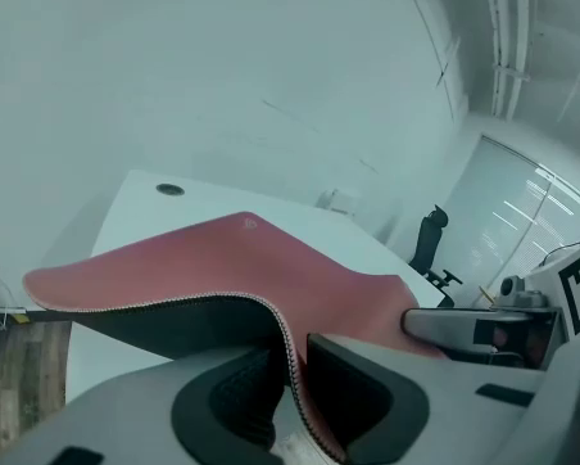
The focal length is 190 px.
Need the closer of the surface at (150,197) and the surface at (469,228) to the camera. the surface at (150,197)
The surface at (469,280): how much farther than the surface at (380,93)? roughly 983 mm
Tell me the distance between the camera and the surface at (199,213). roughly 365 mm
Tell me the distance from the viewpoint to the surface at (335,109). roughly 804 mm
